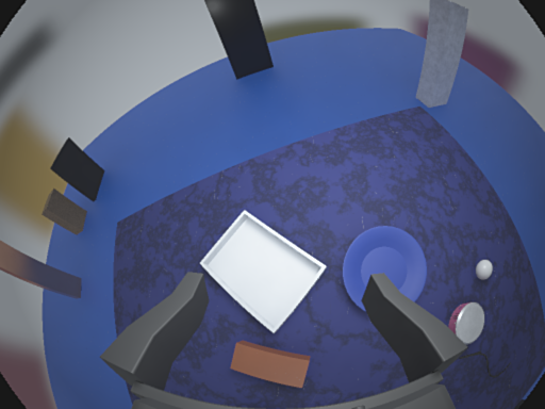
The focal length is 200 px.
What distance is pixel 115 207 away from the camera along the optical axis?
171.5 centimetres

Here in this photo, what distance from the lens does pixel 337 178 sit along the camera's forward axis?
0.446 m

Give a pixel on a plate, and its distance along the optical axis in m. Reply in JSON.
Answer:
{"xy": [385, 258], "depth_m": 0.332}

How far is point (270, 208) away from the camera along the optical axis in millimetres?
449

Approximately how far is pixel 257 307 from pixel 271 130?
5.012 ft

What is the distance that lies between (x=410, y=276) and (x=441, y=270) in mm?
82

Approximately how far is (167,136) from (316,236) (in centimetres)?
231.2

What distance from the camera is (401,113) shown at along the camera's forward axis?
1.664 feet

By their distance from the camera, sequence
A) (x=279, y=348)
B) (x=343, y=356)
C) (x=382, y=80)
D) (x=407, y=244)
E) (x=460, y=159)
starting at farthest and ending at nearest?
(x=382, y=80)
(x=460, y=159)
(x=407, y=244)
(x=279, y=348)
(x=343, y=356)

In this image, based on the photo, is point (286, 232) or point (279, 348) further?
point (286, 232)

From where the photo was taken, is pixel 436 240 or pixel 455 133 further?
pixel 455 133

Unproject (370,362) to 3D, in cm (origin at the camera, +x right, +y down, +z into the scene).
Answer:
(17.7, 28.4, 24.6)

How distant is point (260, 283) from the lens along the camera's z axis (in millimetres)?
369

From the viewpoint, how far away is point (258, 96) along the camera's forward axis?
78.24 inches

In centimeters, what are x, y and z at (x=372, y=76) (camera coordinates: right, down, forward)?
(118.0, -152.0, 180.8)

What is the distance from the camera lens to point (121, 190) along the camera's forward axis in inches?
71.81

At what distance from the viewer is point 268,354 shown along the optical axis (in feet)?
0.896

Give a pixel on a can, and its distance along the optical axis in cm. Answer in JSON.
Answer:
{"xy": [461, 318], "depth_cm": 20.1}

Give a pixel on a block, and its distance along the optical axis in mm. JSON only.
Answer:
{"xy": [270, 363], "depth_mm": 263}

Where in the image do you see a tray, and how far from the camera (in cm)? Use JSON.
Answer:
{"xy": [262, 271], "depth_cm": 38.1}

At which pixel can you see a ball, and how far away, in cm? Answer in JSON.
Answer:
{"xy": [483, 270], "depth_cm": 22.2}

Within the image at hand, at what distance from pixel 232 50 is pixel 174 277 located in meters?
2.698
